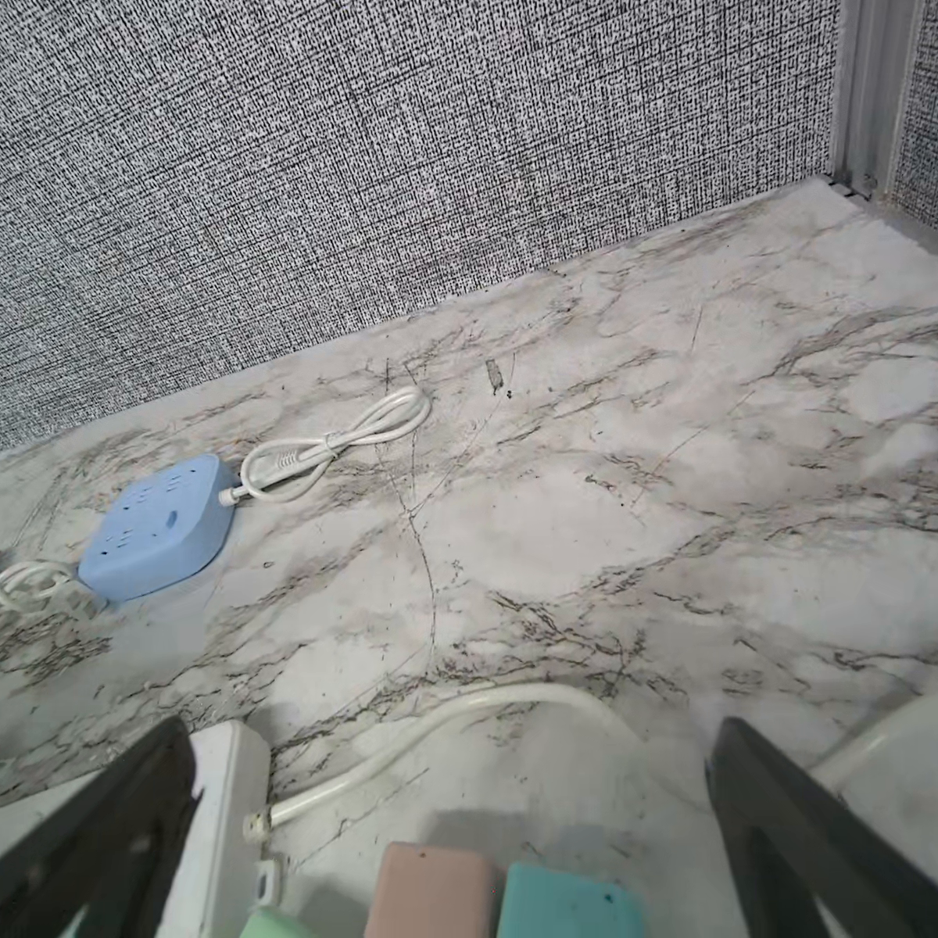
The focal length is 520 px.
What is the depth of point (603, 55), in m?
0.404
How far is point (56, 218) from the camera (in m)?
0.506
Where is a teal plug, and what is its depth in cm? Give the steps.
Position in the image: (573, 901)
Edge pixels: (502, 900), (637, 900)
Size in pixels = 637 − 502 = 135 px
True size ≈ 4.1 cm
Depth = focal length × true size / size in pixels = 520 × 4.1 / 135 = 15.8 cm
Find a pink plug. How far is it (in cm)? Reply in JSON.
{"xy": [434, 889], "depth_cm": 17.3}
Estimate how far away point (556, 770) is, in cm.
20.6
